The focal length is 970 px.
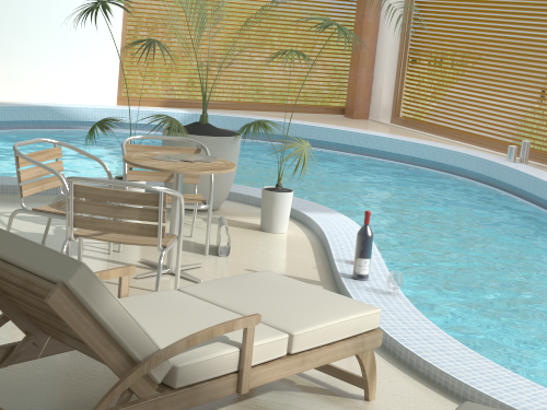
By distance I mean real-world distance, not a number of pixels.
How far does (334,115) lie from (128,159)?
10.7m

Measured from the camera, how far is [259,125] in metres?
7.69

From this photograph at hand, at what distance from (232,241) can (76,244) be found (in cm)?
117

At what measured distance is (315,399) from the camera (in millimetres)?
4388

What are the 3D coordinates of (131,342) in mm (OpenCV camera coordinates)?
(-475, 461, 3257)

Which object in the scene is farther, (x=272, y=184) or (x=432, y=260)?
(x=272, y=184)

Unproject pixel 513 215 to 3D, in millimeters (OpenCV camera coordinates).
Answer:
(2571, 113, 10518)

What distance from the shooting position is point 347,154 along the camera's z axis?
13.8 metres

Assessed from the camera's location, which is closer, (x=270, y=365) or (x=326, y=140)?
(x=270, y=365)

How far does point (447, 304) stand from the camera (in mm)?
6985

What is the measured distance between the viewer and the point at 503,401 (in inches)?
173

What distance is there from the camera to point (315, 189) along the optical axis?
35.7 ft

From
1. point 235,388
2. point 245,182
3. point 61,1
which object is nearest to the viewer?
point 235,388

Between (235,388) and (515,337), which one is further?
(515,337)

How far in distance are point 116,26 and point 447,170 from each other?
5.33m

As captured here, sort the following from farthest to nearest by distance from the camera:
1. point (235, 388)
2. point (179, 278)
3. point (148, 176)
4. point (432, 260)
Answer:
1. point (432, 260)
2. point (148, 176)
3. point (179, 278)
4. point (235, 388)

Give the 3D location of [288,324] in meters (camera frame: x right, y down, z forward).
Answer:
(0.06, 0.49, 4.01)

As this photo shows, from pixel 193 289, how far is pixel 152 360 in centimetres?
106

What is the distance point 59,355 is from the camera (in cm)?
457

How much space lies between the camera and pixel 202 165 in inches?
232

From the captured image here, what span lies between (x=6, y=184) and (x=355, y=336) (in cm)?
449

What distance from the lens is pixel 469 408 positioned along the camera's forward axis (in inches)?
132

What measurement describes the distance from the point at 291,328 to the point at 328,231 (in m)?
3.44
